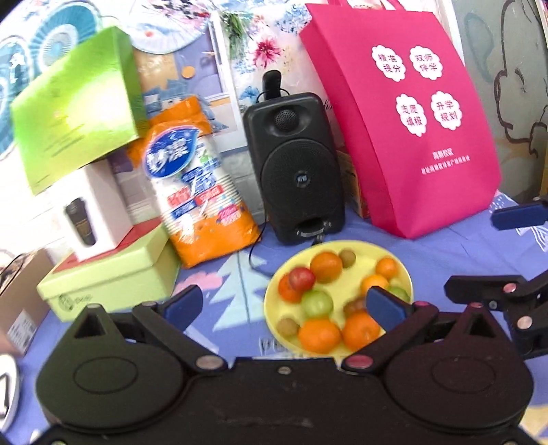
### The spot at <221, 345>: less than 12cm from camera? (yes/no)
no

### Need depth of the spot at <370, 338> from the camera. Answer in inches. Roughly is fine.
9in

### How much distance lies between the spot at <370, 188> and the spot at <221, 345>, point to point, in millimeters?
303mm

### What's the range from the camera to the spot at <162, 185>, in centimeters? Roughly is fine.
38cm

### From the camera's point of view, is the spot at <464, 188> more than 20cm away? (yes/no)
yes

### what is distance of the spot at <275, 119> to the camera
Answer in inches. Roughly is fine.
13in

